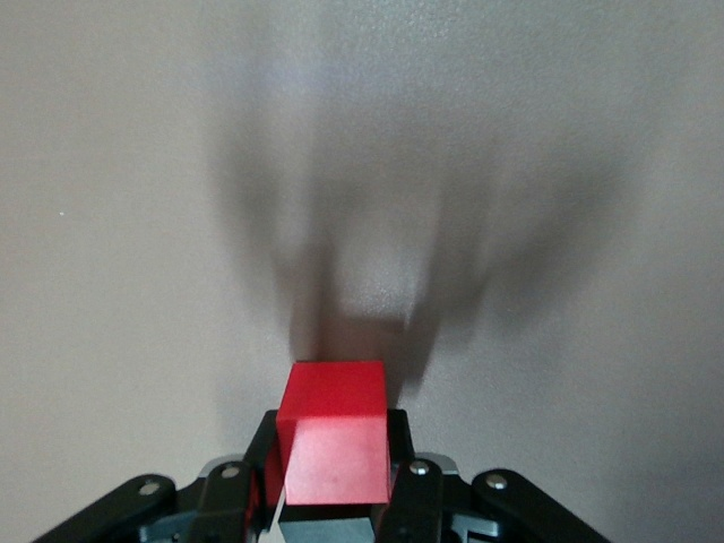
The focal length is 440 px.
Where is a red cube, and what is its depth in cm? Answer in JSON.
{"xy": [333, 412], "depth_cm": 13.5}
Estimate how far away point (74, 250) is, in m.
0.165
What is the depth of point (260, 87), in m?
0.136
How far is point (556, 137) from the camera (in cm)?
13.2
